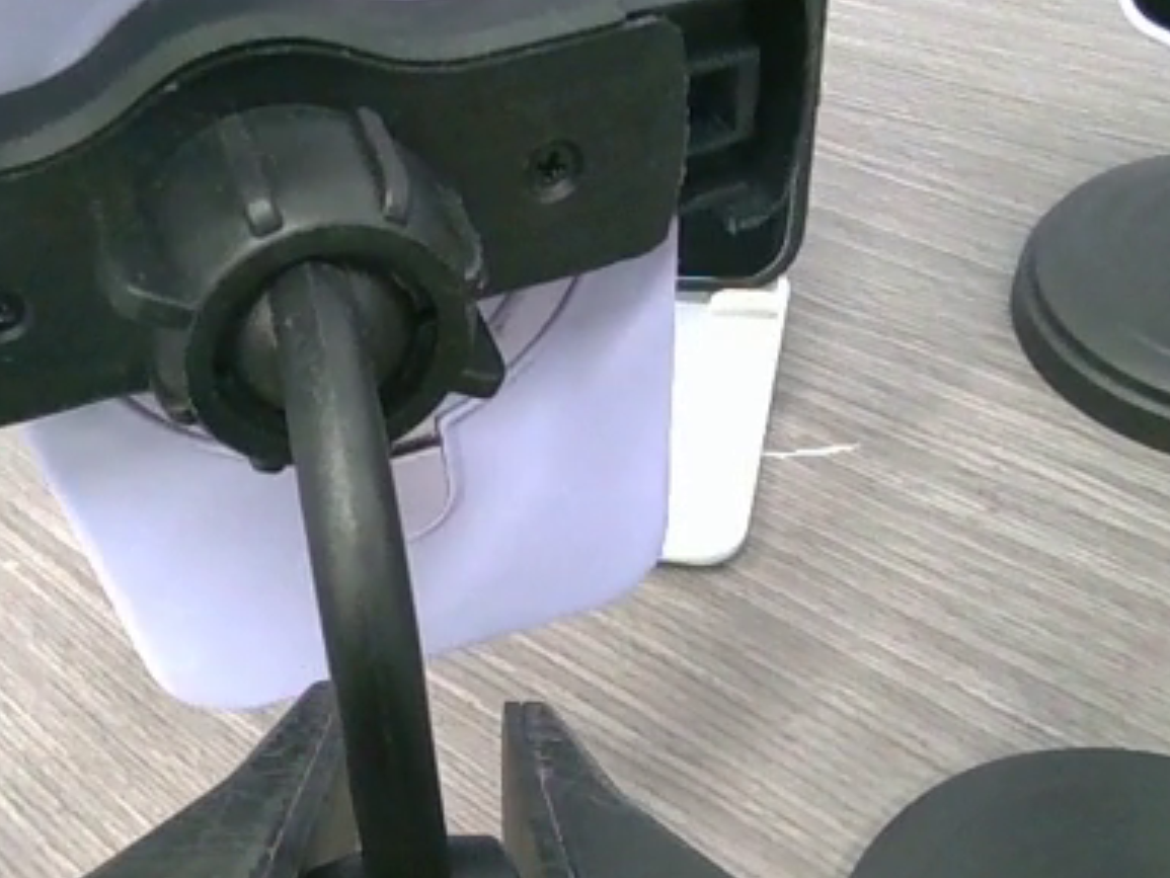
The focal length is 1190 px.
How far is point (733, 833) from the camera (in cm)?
25.3
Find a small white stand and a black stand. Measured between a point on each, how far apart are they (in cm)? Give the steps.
Small white stand: at (724, 350), depth ≈ 32.8 cm
Black stand: at (1122, 259), depth ≈ 31.4 cm
Gap across the image ≈ 10.6 cm
Depth gap = 32.8 - 31.4 = 1.4 cm
Total distance = √(gap across the image² + depth gap²) = √(10.6² + 1.4²) = 10.7 cm
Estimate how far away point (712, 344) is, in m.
0.330
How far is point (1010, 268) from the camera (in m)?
0.342
